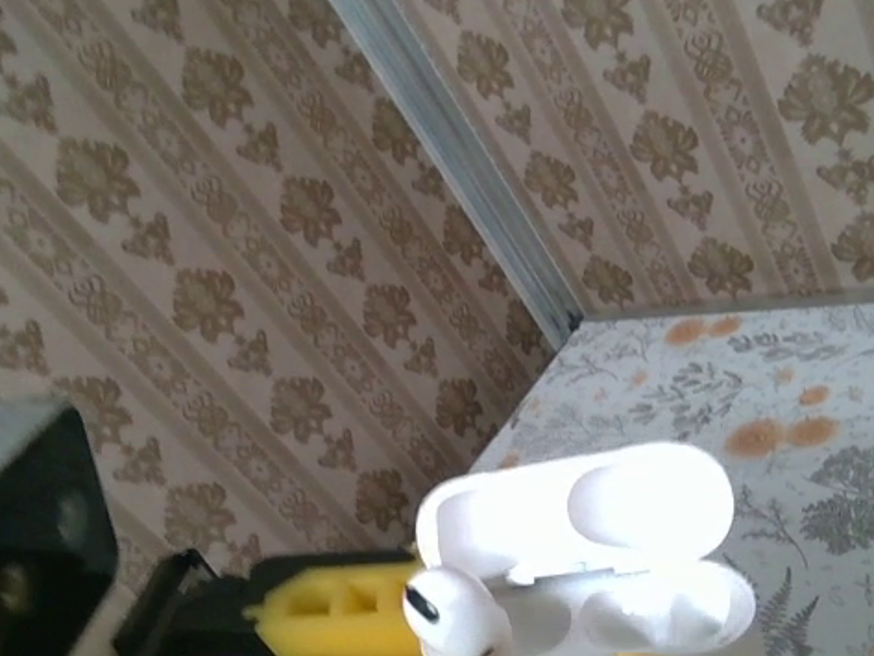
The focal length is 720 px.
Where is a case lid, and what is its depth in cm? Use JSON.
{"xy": [627, 509], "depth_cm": 12.4}
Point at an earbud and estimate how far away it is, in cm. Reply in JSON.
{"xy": [459, 623], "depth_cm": 11.8}
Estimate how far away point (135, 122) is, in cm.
61.4
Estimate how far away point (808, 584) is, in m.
0.436
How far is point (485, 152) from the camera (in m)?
0.789
